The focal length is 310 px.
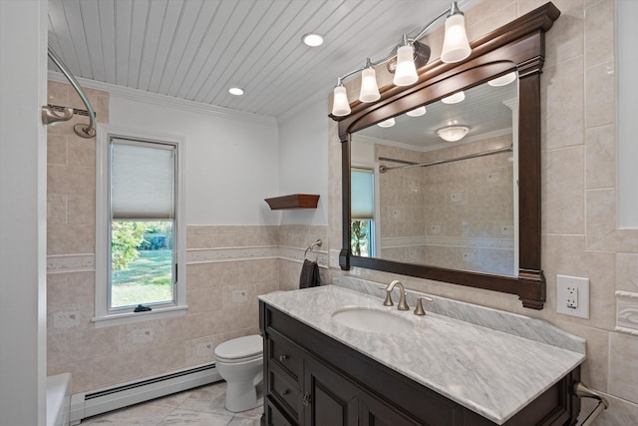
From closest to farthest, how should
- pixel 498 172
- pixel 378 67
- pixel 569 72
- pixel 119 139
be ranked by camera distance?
pixel 569 72 < pixel 498 172 < pixel 378 67 < pixel 119 139

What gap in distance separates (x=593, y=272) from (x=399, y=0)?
4.49ft

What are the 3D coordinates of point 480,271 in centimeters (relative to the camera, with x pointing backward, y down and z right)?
(-139, 26, 72)

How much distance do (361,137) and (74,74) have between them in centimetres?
205

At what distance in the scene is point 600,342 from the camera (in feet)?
3.43

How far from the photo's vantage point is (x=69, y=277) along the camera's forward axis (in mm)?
2209

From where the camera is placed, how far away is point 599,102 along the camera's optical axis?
105 cm

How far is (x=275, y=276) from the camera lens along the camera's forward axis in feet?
10.2

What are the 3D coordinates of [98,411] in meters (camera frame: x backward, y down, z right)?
(-2.22, 1.42, -1.58)

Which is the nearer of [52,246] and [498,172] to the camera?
[498,172]

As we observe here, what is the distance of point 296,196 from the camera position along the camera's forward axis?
249cm

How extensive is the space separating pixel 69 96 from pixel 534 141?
2866mm

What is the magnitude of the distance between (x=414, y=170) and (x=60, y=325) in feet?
8.53

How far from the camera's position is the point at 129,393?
2340mm

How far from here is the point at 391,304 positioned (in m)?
1.68

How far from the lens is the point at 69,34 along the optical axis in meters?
1.70

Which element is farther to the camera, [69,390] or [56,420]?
[69,390]

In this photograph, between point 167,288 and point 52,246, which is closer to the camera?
point 52,246

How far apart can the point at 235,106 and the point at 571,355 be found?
2.80 meters

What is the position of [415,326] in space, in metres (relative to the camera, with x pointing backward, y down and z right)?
(-1.39, 0.51, 0.43)

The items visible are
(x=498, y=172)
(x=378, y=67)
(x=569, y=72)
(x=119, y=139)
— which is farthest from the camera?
(x=119, y=139)

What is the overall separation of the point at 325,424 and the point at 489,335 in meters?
0.79

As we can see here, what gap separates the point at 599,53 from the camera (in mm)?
1046
